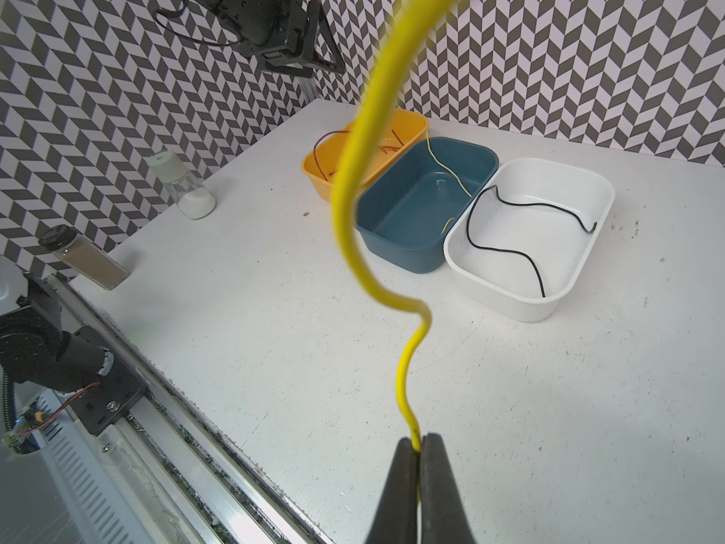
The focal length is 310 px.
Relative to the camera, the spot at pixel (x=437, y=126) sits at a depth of 0.708 meters.
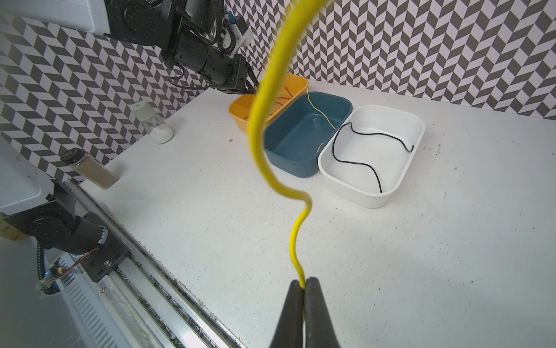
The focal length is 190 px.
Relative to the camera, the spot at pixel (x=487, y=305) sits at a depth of 0.275 meters.
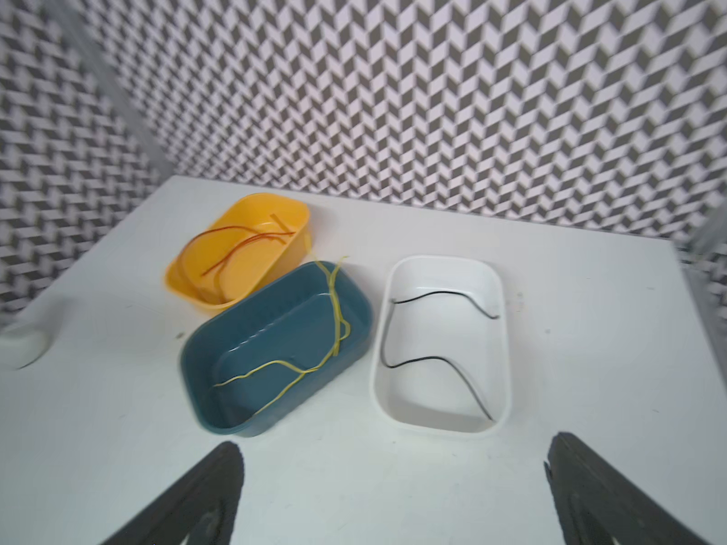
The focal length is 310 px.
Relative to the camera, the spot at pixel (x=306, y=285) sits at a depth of 0.518 meters.
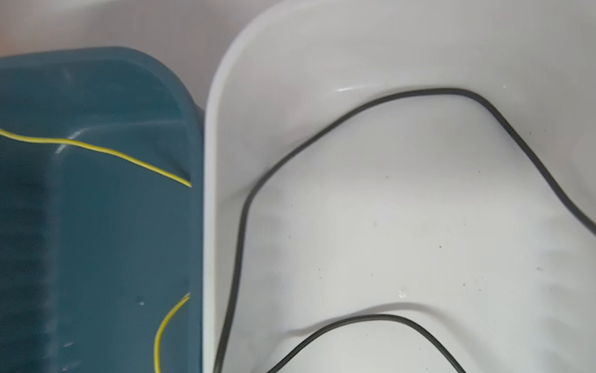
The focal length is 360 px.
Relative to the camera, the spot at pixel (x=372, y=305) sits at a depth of 0.188 meters.
